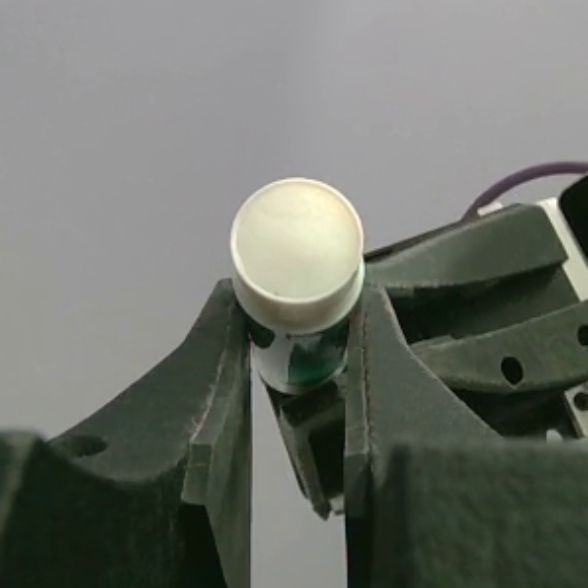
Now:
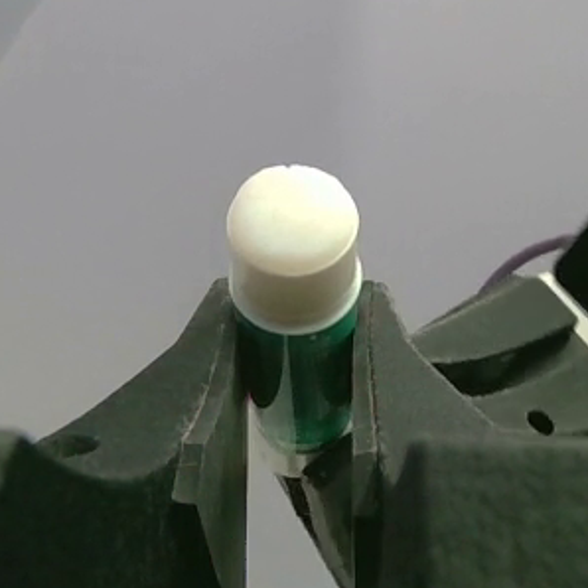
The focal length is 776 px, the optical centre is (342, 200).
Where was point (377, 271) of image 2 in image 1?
hidden
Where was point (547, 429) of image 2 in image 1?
moved
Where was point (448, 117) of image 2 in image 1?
[407, 55]
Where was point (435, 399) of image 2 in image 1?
on the gripper
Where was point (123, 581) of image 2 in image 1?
on the gripper
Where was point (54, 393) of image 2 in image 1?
out of view
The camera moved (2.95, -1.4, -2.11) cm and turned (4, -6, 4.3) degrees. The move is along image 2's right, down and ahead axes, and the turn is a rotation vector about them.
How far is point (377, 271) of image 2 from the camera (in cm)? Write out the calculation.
Same point in image 1: hidden, so can't triangulate
Depth ~ 82.2 cm
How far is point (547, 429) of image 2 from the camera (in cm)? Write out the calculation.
Same point in image 1: it moved, so can't triangulate
Depth ~ 21.3 cm
